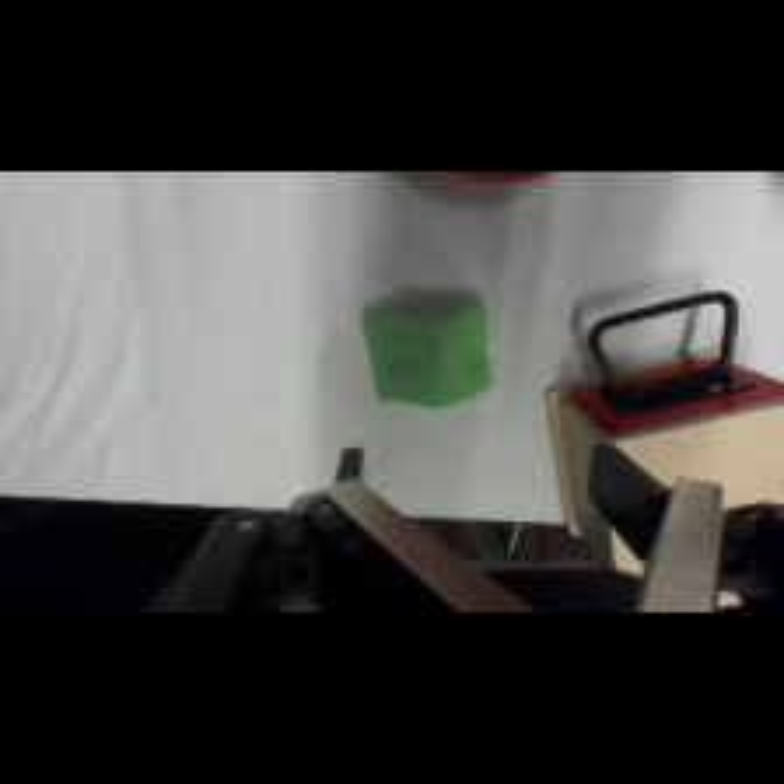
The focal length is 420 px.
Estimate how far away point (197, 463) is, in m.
0.397
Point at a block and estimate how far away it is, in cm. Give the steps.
Location: (425, 348)
Endpoints: (423, 288), (430, 403)
Size in the image = sqrt((430 - 423)^2 + (403 - 288)^2) = 115 px
Physical size ≈ 9.5 cm
Depth = focal length * physical size / size in the image = 420 * 9.5 / 115 = 34.7 cm
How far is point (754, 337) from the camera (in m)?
0.355
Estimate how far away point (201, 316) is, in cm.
35.1
